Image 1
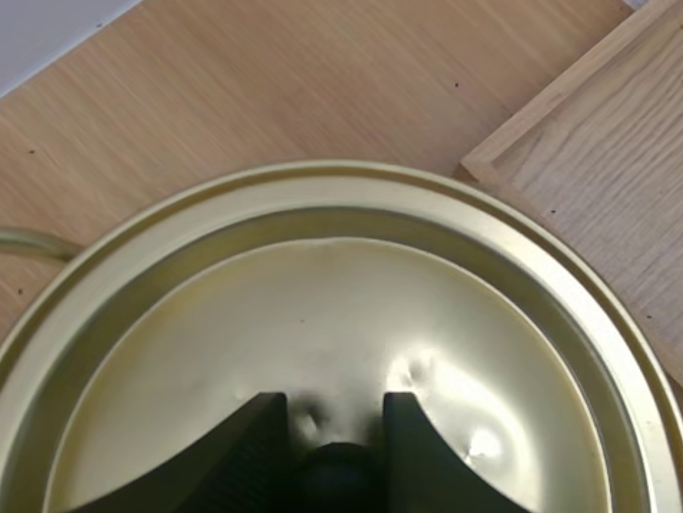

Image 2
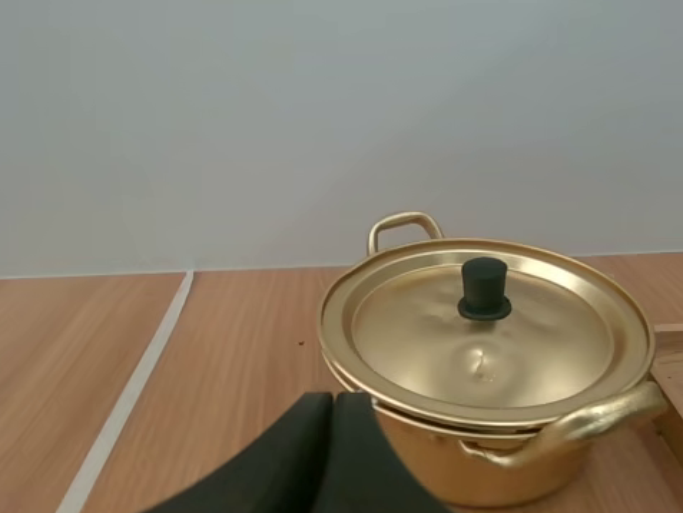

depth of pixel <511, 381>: 24.0 centimetres
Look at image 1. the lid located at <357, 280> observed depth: 14.1 centimetres
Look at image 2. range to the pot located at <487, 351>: 25.6 centimetres
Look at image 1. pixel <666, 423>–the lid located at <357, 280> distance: 8.5 centimetres
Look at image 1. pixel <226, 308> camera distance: 14.1 centimetres
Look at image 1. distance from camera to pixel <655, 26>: 23.0 centimetres
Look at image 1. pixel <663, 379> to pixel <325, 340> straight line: 8.5 centimetres
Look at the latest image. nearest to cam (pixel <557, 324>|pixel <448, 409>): pixel <448, 409>
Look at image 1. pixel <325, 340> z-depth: 13.8 centimetres
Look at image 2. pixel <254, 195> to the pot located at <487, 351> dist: 27.8 centimetres
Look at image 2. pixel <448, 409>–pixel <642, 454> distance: 14.0 centimetres
